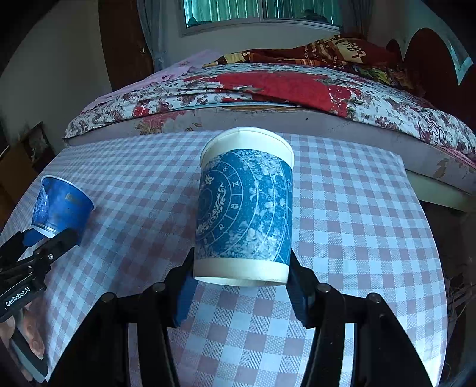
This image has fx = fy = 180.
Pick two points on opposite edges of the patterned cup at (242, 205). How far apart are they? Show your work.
Actual size ≈ 5.1 cm
Edge pixels: (198, 203), (292, 209)
Apparent size = sqrt((292 - 198)^2 + (209 - 203)^2) = 94 px
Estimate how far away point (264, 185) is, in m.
0.089
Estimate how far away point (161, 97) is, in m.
0.382
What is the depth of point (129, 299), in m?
0.068
